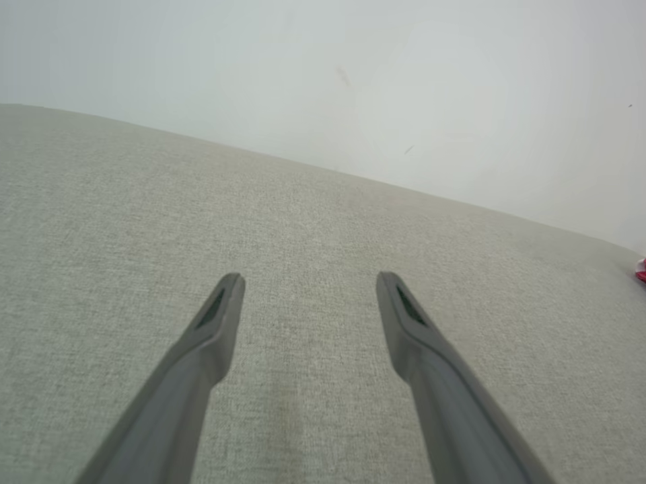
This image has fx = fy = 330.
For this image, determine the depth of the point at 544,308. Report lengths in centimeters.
28.3 cm

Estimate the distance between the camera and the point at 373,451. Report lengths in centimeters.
15.2 cm

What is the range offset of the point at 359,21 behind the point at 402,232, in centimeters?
17.5 cm

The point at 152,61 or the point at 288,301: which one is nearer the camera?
The point at 288,301

